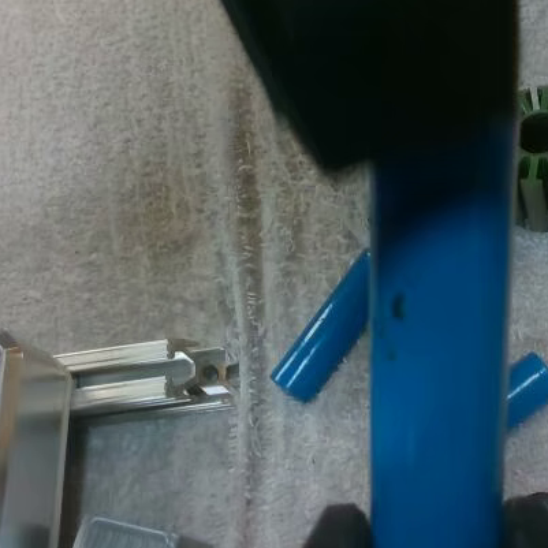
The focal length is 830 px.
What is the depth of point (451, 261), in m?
0.08
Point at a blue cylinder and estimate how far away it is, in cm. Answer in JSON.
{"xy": [443, 198], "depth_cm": 8.1}
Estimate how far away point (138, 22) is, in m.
0.42
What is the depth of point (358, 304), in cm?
32.6
